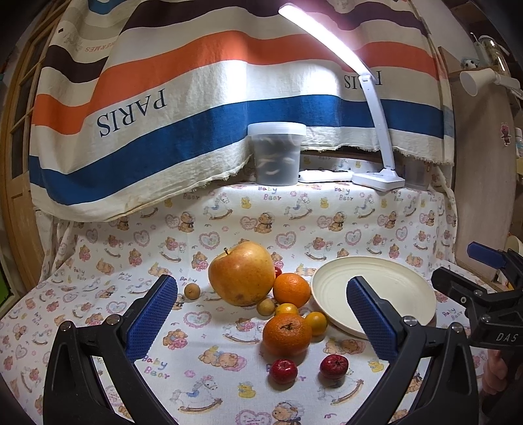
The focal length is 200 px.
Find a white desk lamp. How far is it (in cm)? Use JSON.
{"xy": [376, 177], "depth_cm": 33.9}
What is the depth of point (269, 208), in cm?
32.6
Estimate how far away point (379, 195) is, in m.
0.337
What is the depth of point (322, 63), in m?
0.286
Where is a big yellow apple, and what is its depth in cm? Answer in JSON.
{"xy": [242, 273], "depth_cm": 22.0}
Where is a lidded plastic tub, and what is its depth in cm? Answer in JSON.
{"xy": [277, 154], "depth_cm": 31.9}
